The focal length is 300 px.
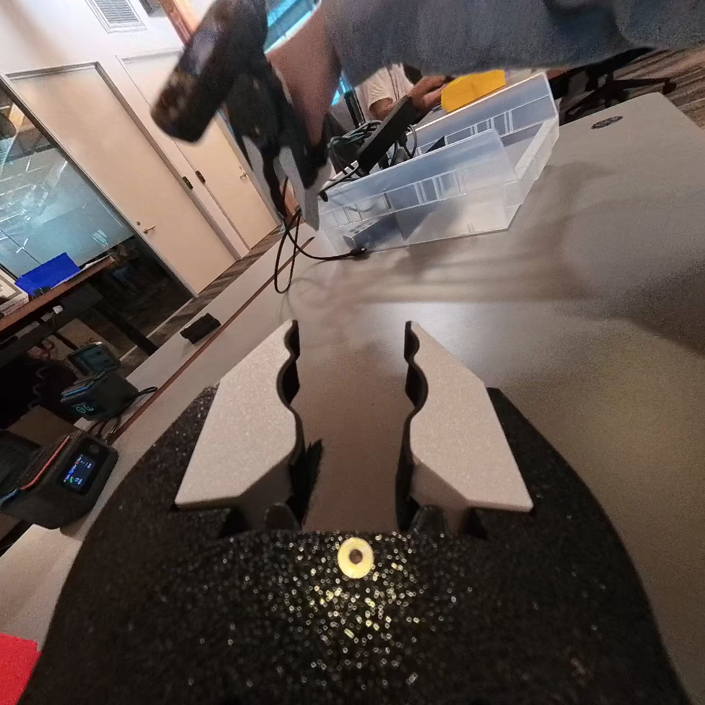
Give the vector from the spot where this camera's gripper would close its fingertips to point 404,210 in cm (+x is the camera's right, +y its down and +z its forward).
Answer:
(6.6, -16.4, 22.3)

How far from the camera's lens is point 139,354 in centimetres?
316.9

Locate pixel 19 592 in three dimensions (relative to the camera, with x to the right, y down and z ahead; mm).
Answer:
(-272, 196, 242)

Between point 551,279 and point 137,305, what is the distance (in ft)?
13.775

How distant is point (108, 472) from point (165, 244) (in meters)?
4.241

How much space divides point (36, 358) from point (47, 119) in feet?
10.706

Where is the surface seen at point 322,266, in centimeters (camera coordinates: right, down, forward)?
(-5.2, -14.8, 51.2)

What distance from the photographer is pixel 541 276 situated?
251 millimetres

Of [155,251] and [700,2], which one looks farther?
[155,251]

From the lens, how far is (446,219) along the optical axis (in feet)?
1.170

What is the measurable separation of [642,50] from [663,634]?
338.1 cm

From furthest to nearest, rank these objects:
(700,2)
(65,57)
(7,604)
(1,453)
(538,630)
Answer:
(65,57)
(1,453)
(7,604)
(700,2)
(538,630)

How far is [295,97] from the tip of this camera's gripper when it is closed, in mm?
263

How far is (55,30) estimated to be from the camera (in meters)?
2.883

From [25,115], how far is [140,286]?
1.691m

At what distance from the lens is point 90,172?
10.164ft

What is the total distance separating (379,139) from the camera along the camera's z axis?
404 mm

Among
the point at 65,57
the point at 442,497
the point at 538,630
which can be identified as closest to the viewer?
the point at 538,630

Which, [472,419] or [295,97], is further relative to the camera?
[295,97]

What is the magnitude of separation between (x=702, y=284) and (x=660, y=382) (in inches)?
3.40

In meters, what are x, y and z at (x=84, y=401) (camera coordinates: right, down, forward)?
(-0.363, 0.067, 0.401)

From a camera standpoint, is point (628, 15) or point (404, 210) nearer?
point (628, 15)

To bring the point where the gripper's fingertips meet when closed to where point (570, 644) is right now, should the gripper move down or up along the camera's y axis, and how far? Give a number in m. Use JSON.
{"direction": "down", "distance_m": 0.056}

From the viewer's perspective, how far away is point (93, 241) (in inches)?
123.04

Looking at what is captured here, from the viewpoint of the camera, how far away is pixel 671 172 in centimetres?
27.8

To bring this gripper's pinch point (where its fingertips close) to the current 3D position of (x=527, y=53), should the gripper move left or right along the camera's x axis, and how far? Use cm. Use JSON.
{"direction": "right", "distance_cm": 13.7}

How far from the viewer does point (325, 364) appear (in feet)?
0.962
